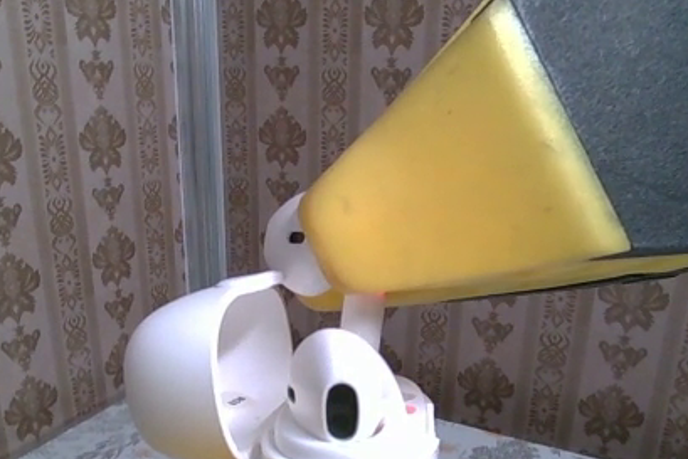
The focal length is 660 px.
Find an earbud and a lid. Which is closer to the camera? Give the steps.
Earbud: at (286, 249), depth ≈ 9.5 cm
Lid: at (209, 357), depth ≈ 6.9 cm
Comparison: 6.9 < 9.5
Closer to the camera: lid
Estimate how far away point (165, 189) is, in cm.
84.1
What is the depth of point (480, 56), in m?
0.078
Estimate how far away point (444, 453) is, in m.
0.682
